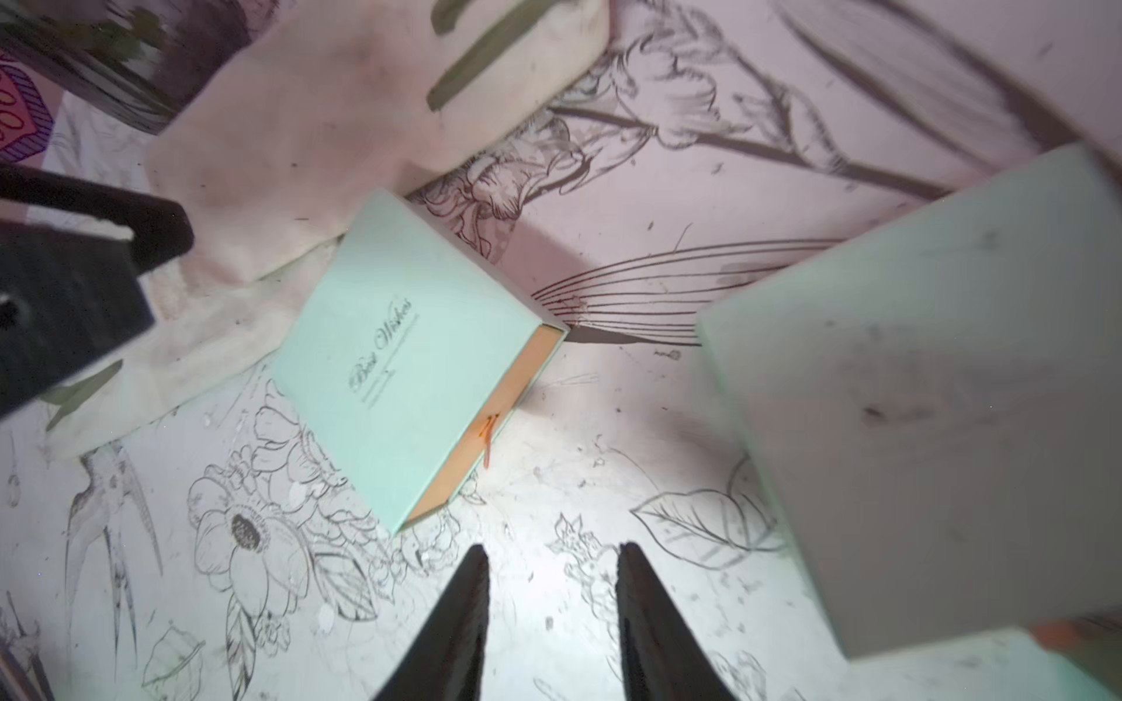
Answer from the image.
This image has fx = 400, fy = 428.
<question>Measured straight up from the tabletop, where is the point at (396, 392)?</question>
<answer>0.036 m</answer>
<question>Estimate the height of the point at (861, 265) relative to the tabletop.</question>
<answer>0.035 m</answer>
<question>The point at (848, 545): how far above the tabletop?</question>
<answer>0.036 m</answer>
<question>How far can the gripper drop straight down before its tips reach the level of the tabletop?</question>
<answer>0.064 m</answer>
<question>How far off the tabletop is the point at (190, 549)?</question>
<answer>0.000 m</answer>
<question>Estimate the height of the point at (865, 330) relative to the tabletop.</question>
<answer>0.035 m</answer>
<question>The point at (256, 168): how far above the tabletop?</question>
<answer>0.017 m</answer>
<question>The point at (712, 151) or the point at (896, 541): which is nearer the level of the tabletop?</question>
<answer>the point at (712, 151)</answer>
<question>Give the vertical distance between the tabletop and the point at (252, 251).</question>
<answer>0.017 m</answer>
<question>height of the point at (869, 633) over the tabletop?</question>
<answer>0.037 m</answer>
